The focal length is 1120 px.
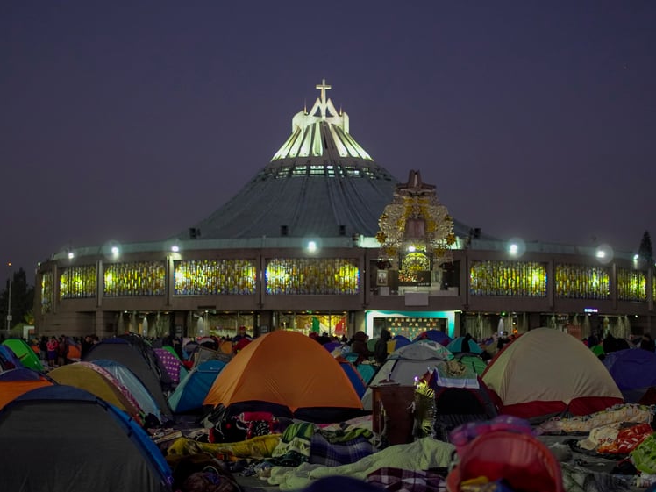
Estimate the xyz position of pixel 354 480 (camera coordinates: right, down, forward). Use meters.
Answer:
(0.12, 1.02, 4.90)

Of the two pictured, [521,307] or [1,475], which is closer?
[1,475]

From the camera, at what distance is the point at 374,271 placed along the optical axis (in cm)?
5801

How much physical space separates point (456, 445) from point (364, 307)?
52.6 metres

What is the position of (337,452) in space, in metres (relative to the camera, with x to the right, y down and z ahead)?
(0.10, 2.24, 12.21)

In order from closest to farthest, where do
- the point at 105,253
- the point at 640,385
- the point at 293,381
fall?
the point at 293,381 → the point at 640,385 → the point at 105,253

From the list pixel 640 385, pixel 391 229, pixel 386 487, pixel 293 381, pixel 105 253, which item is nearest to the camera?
pixel 386 487

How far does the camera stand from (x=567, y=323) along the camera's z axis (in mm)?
62581

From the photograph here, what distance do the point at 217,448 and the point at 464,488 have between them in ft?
28.3

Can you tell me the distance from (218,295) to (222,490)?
48.5 m

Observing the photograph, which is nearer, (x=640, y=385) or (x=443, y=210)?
(x=640, y=385)

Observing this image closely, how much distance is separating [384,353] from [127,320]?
39.8 metres

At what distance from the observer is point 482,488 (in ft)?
13.9

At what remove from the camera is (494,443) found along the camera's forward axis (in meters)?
4.35

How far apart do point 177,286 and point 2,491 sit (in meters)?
49.9

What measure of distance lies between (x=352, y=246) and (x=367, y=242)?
3.17ft

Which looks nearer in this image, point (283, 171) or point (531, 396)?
point (531, 396)

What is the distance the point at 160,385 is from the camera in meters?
20.5

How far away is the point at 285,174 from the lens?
237 feet

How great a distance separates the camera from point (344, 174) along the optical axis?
71.8 meters

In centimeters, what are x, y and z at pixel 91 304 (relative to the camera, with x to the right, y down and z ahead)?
(-1318, 328, 6231)

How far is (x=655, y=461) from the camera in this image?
11135 mm

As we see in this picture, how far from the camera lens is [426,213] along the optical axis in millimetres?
52011
